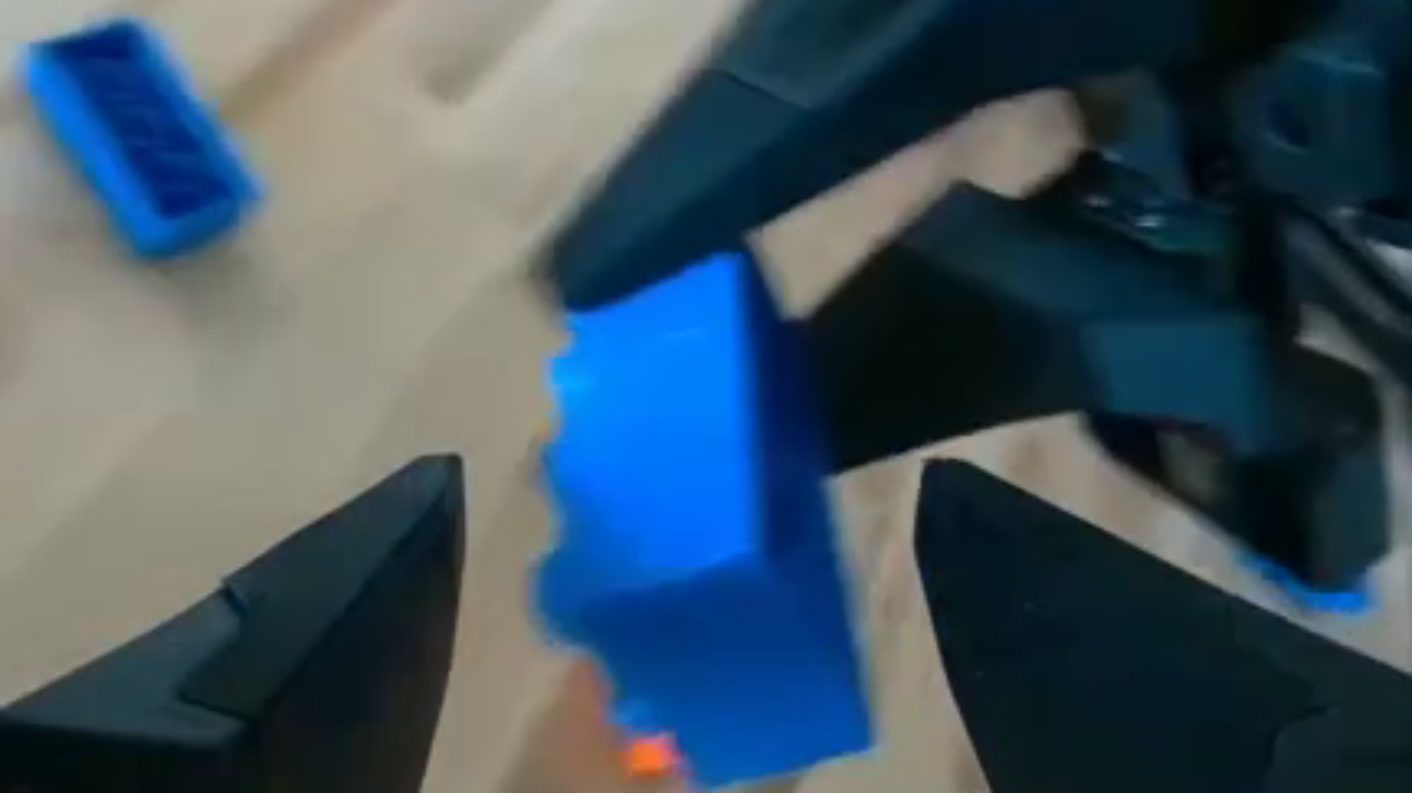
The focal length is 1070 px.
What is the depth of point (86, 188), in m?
0.301
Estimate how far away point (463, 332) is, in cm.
34.2
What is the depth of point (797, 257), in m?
0.438
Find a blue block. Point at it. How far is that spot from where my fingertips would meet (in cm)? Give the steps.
Where the fingertips would meet: pixel (711, 513), depth: about 11.0 cm
Blue block: pixel (135, 132), depth: about 29.6 cm
Forward = object depth - fingertip depth = 29.6 - 11.0 = 18.6 cm
Right of the fingertips: about -14.4 cm
Down from the fingertips: about -7.4 cm
Straight-line distance = sqrt(forward^2 + right^2 + down^2) = sqrt(18.6^2 + (-14.4)^2 + (-7.4)^2) = 24.7 cm
